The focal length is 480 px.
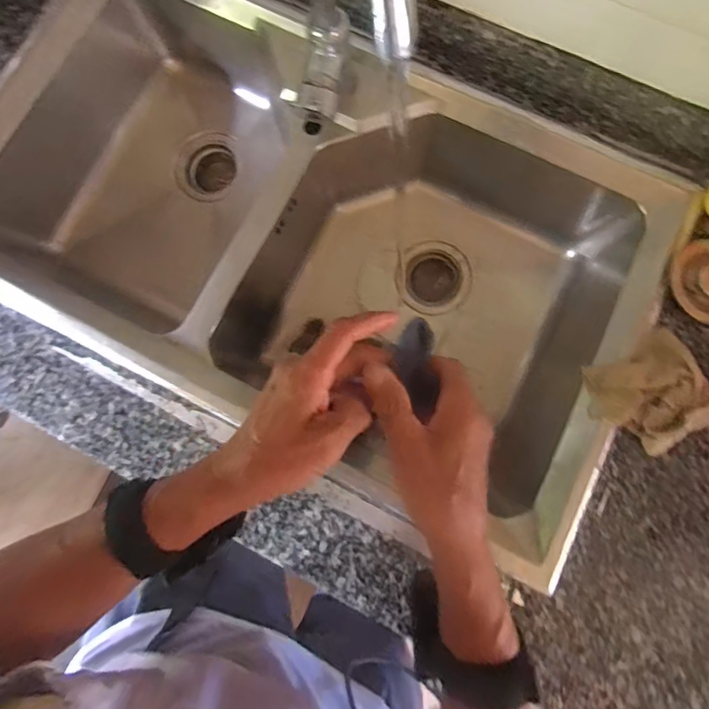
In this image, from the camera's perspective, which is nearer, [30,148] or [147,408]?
[147,408]

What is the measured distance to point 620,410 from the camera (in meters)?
0.473

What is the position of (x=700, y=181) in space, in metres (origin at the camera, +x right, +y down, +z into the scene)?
(0.374, -0.187, 0.487)

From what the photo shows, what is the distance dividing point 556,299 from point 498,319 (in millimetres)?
83

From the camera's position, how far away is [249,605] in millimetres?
618

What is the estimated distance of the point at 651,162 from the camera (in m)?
0.498

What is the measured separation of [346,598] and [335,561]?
0.033 meters

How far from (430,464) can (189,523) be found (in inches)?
6.25

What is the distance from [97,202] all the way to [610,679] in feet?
2.683

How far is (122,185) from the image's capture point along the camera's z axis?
2.289ft

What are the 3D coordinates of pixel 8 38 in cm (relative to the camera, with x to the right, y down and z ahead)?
(-41.2, -37.7, 53.8)

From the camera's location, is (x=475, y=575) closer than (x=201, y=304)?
Yes

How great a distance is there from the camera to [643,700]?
0.470m

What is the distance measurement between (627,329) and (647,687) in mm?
323

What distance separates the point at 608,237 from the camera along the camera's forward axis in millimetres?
570

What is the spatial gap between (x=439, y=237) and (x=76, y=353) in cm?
48.7

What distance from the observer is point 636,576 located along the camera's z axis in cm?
47.6

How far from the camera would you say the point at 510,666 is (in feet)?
1.079

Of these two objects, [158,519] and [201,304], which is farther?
[201,304]

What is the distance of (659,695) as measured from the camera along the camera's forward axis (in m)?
0.469

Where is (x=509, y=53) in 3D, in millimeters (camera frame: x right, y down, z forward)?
(166, -322, 471)

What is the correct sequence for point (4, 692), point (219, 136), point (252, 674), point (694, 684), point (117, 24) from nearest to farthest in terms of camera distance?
point (4, 692) < point (252, 674) < point (694, 684) < point (117, 24) < point (219, 136)

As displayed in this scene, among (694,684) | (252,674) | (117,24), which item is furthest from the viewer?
(117,24)
